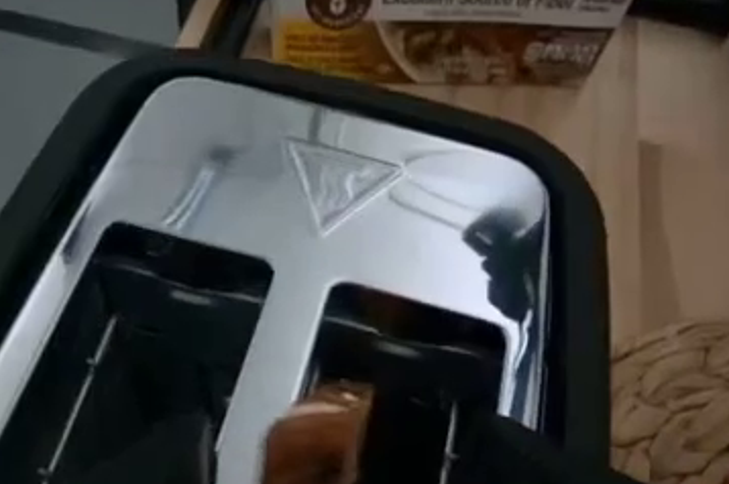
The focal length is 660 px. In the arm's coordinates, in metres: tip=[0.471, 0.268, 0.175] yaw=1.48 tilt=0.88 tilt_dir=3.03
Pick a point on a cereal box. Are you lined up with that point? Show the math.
Cereal box: pixel (379, 21)
Where the gripper would land if lowered vertically: (356, 448)
Error right in the image ~ 0.039 m
Error up in the image ~ 0.295 m
Image right, in the arm's axes = (cos(yaw), sin(yaw)) = (cos(1.48), sin(1.48)) = (0.091, 0.996)
Image up, in the arm's axes = (-sin(yaw), cos(yaw)) = (-0.996, 0.091)
Move = error right * image right + error up * image up = 0.039 * (0.091, 0.996) + 0.295 * (-0.996, 0.091) = (-0.290, 0.066) m
Goal = tip + move = (0.471, 0.268) + (-0.290, 0.066) = (0.181, 0.334) m
Length of the move = sqrt((-0.290)**2 + 0.066**2) = 0.297 m
Lined up (within 0.02 m)? 0.297 >= 0.02, so no
